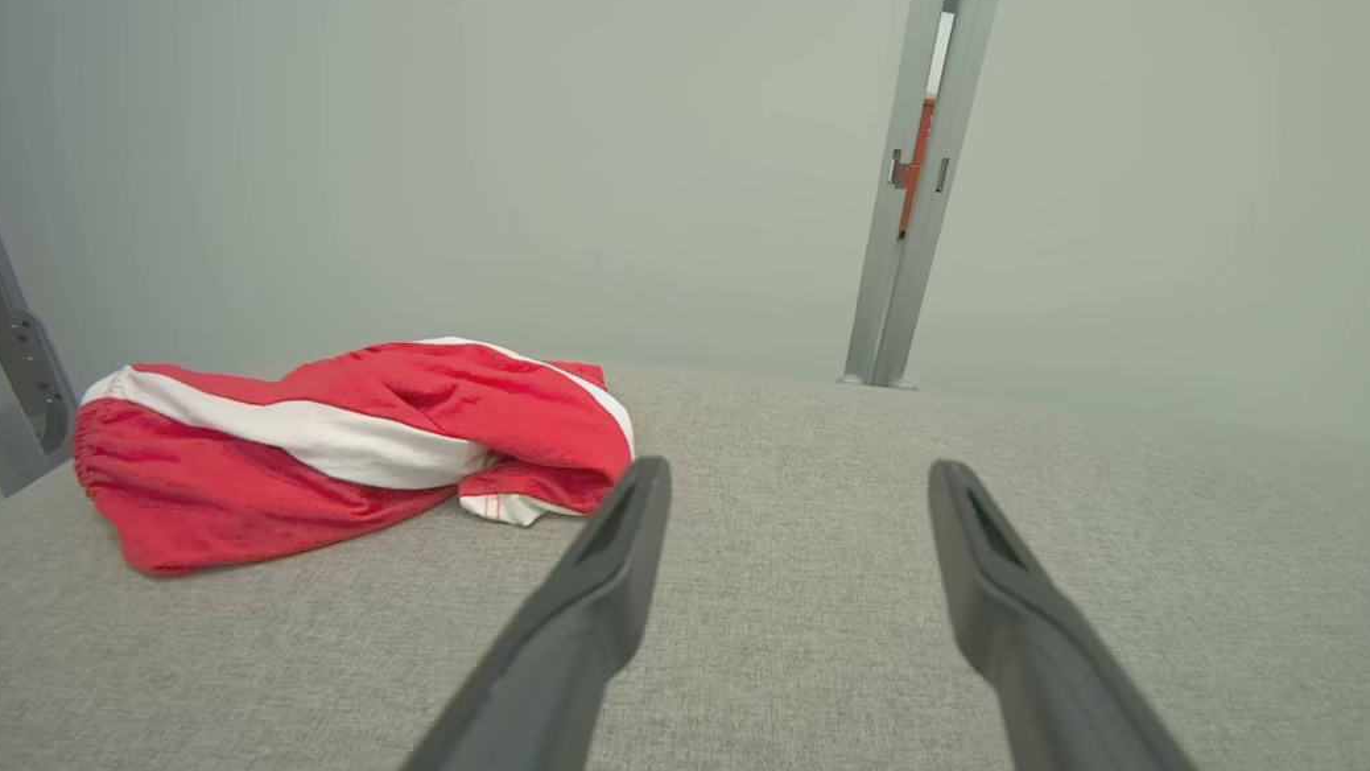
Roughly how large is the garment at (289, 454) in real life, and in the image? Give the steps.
Actual size: about 23.2 cm
Edge pixels: (78, 476), (630, 421)
Size in pixels = sqrt((630 - 78)^2 + (476 - 421)^2) = 555 px
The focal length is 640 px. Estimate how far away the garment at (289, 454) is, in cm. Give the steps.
Depth = focal length * actual size / size in pixels = 640 * 23.2 / 555 = 26.8 cm
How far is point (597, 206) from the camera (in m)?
0.700
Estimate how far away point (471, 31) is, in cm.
61.3
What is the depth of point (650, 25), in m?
0.616
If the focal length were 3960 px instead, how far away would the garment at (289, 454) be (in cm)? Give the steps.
Depth = focal length * actual size / size in pixels = 3960 * 23.2 / 555 = 165.5 cm
